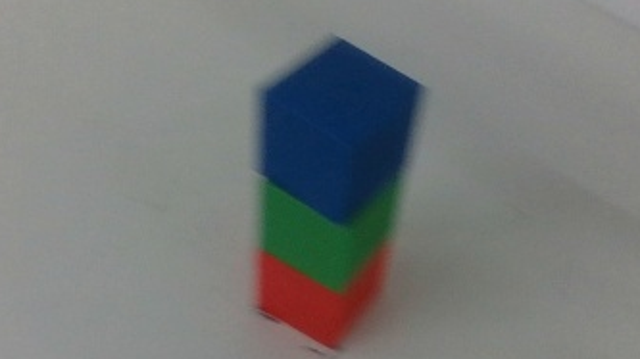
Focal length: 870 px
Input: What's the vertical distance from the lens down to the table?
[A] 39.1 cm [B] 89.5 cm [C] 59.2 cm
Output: [A]
